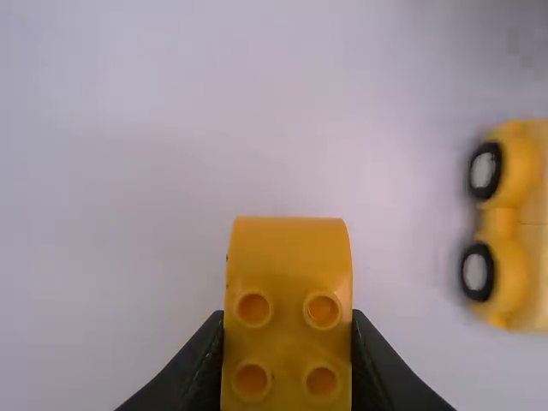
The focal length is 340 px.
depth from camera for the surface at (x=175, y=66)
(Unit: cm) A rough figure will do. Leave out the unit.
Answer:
19
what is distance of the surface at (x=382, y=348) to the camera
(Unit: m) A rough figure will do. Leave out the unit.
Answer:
0.07
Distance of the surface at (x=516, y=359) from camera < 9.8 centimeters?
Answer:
No.
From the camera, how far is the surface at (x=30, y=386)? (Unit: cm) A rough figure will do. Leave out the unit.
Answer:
19
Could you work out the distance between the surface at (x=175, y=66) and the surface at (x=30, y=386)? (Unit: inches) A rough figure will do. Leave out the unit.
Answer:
8
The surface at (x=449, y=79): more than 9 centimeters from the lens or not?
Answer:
Yes.
